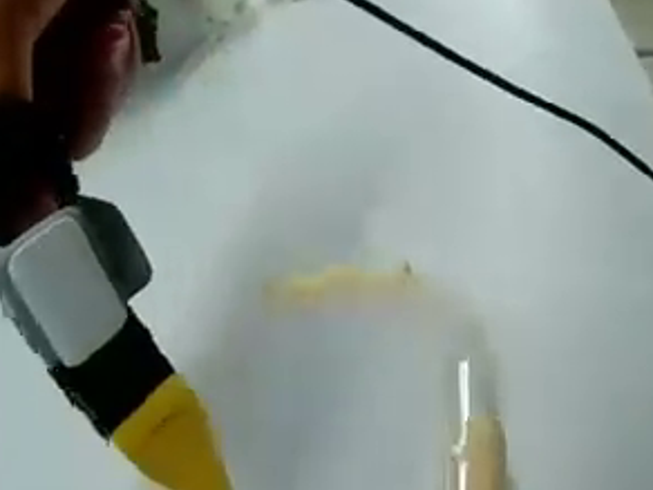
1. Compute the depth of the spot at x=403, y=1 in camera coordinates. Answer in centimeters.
49.3 centimeters
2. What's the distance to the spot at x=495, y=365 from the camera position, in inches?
8.1 inches
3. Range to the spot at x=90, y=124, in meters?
0.140 meters
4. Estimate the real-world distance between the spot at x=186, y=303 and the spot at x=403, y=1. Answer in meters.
0.403 meters
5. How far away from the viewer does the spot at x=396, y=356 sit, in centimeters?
23.0 centimeters
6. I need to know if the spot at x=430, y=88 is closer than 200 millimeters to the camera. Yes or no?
no
